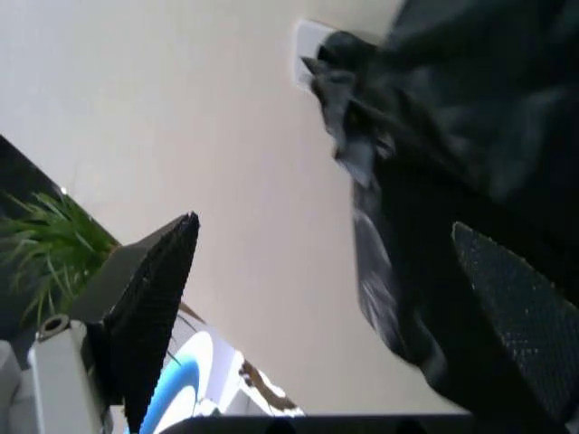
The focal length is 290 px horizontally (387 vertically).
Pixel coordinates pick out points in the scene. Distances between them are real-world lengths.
The point at (413,394) from the point at (296,207), distance? Tell me briefly. -> Best guess: 27.7 centimeters.
The point at (332,48) from the point at (77,97), distance? Tell me briefly. -> Best guess: 57.7 centimeters.
The point at (525,184) from the point at (256,24), distance? Tell me briefly. -> Best guess: 25.6 centimeters.
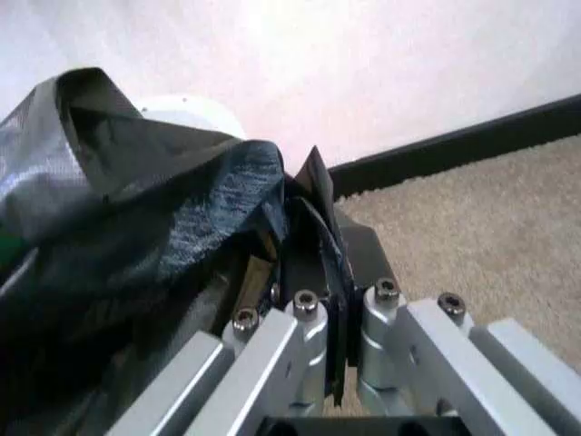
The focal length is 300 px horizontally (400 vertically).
The point at (503,196) from the point at (27,36), distance? Tell me briefly. -> Best guess: 67.7 centimeters.
The point at (439,243) from the point at (314,203), distance? Tell me briefly. -> Best guess: 36.1 centimeters.
The point at (455,144) from the point at (358,209), distance? Tell me briefly. -> Best guess: 17.1 centimeters.
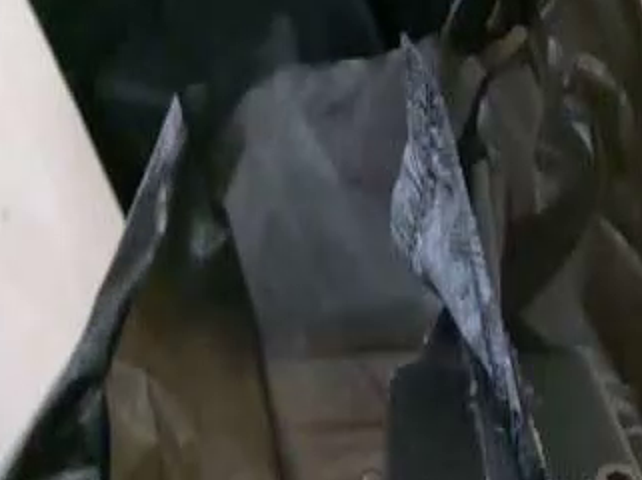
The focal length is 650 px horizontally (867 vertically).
The point at (341,21) from the point at (187,5), distance? Tell me briefly. -> Best guess: 9.4 centimeters.
The point at (11,65) from the point at (421,5), distance? Tell me briefly. -> Best guess: 33.3 centimeters.
The point at (449,375) from the point at (123,79), distance? Tell me briefly. -> Best guess: 36.8 centimeters.
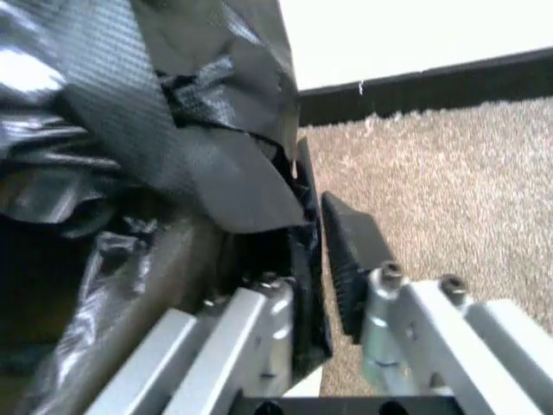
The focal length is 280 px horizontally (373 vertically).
The point at (336,156) from the point at (486,197), distance? Tell me briefly. -> Best guess: 18.9 centimeters.
The point at (364,100) from the point at (410,258), distance? Tell me briefly. -> Best guess: 19.2 centimeters.
The point at (409,163) from the point at (496,151), distance? Tell me briefly. -> Best guess: 10.0 centimeters.
